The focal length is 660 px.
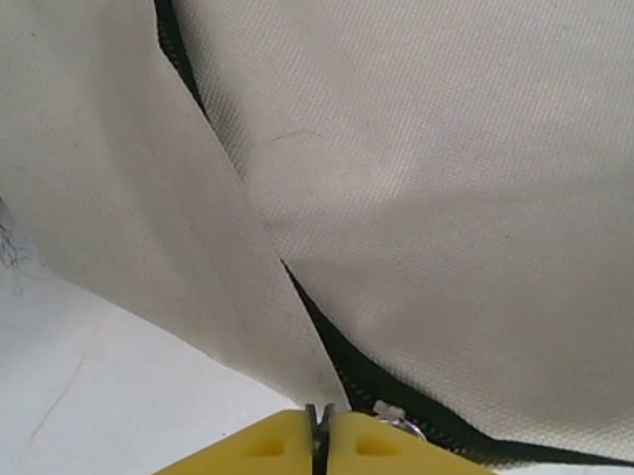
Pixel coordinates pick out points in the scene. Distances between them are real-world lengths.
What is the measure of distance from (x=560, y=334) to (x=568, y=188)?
0.042 metres

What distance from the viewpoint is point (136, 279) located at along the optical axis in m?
0.137

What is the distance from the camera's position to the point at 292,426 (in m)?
0.087

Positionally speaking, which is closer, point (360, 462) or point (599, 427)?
point (360, 462)

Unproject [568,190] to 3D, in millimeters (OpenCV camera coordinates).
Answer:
(60, -11, 154)

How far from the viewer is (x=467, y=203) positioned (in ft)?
0.493

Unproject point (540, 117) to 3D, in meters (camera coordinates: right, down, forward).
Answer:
(0.054, -0.029, 0.156)

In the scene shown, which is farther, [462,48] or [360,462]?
[462,48]

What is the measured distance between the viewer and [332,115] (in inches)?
5.74

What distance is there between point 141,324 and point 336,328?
60mm

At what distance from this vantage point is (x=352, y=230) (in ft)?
0.473

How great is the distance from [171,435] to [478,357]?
0.087m

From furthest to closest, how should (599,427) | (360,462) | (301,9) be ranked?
(301,9) > (599,427) > (360,462)

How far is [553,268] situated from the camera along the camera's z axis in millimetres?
141

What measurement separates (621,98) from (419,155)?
0.054 m

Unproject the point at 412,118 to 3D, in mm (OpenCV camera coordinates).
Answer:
(22, -28, 151)

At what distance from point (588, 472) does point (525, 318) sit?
85mm

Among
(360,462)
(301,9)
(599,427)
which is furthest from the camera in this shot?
(301,9)

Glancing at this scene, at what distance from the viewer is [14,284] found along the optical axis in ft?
0.528

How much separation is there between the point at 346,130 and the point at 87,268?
64 millimetres

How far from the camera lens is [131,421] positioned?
6.67 inches

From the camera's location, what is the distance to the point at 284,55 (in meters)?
0.142

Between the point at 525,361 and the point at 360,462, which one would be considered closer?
the point at 360,462
